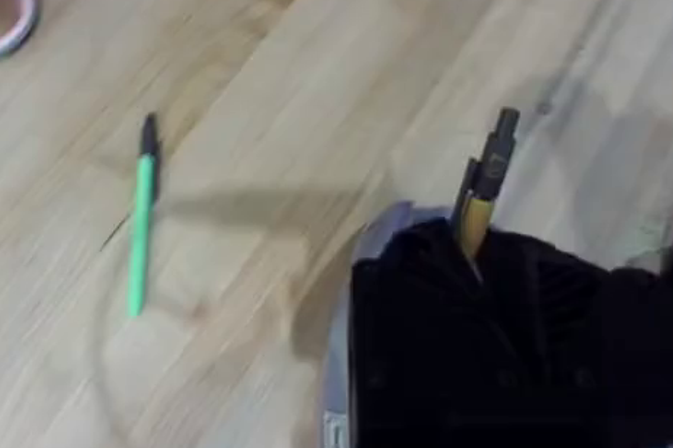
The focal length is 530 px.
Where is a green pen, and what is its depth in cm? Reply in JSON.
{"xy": [147, 170], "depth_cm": 38.7}
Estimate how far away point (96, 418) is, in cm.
36.5
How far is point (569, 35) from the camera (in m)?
0.47
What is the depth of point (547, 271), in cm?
16.7
